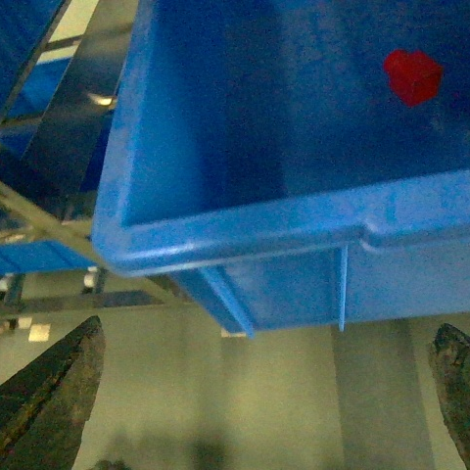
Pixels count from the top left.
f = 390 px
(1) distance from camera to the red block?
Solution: Depth: 37.5 centimetres.
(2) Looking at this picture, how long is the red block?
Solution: 6.2 centimetres or so.
